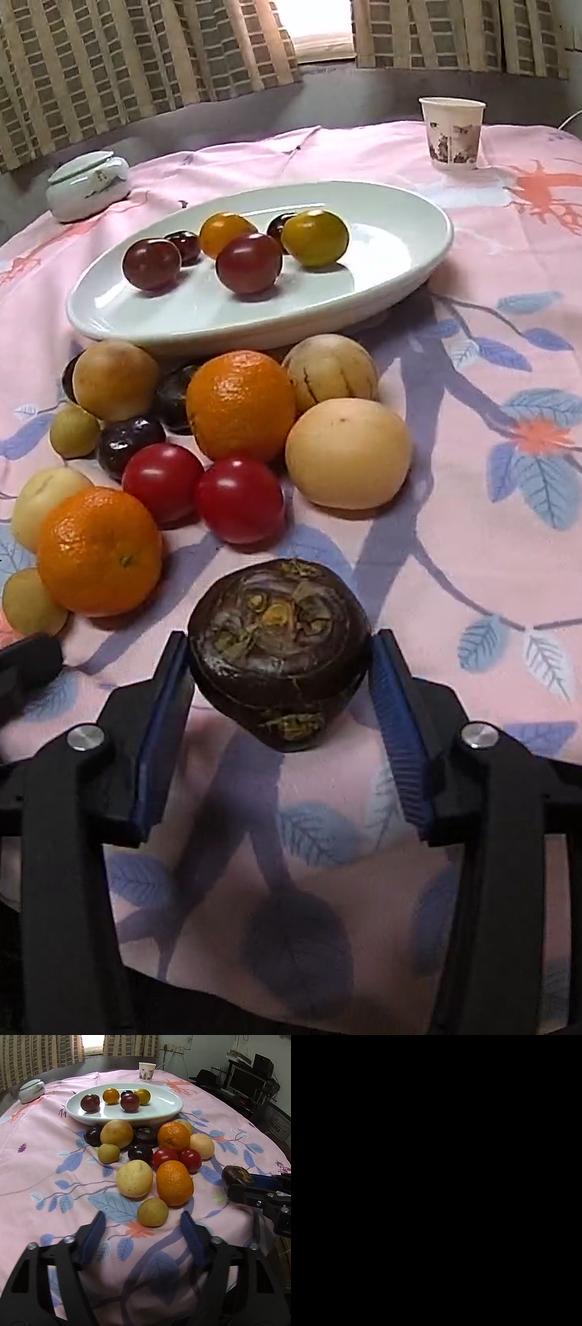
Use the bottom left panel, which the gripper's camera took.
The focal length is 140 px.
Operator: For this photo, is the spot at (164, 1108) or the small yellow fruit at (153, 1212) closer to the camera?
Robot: the small yellow fruit at (153, 1212)
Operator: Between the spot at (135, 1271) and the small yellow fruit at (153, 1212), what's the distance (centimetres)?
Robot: 5.3 centimetres
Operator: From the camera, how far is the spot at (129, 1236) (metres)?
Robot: 0.107 metres
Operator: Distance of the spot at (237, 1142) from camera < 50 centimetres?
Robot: yes
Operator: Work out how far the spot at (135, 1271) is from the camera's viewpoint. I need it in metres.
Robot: 0.081 metres
